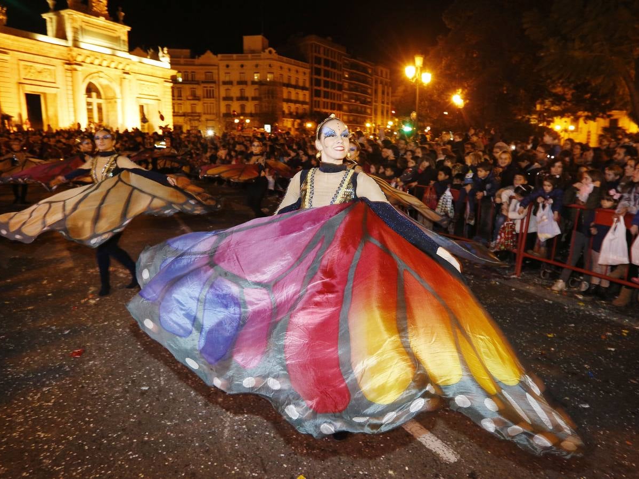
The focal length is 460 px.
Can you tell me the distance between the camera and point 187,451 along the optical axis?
10.4 ft

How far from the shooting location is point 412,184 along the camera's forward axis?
31.4 feet

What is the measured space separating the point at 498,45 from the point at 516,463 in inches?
906

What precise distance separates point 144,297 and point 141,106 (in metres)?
65.7

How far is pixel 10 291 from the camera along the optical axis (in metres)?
6.65

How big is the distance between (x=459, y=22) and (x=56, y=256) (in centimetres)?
2298

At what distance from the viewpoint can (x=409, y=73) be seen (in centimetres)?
2079

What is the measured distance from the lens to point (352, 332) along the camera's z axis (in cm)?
274

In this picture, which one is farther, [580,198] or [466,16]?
[466,16]

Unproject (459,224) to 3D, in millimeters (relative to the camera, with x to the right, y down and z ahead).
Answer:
(2634, -283, 8396)

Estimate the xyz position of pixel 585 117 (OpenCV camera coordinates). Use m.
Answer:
(14.44, -6.63, 23.92)

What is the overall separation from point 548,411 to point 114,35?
6922cm

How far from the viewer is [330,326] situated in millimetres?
2803

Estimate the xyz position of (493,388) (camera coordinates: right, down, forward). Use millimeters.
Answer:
(1023, 875, 2615)

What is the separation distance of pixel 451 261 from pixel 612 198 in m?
4.73

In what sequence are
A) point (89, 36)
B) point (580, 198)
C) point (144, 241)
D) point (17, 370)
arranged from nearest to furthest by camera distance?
point (17, 370) < point (580, 198) < point (144, 241) < point (89, 36)

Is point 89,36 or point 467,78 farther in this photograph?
point 89,36

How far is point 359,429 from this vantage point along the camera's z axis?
2571mm

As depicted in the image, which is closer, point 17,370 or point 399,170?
point 17,370

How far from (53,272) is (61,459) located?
16.6 feet

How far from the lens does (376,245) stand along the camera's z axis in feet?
10.0

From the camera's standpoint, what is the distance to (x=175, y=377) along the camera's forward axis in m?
4.22

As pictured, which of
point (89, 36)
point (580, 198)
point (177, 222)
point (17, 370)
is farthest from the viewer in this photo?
point (89, 36)
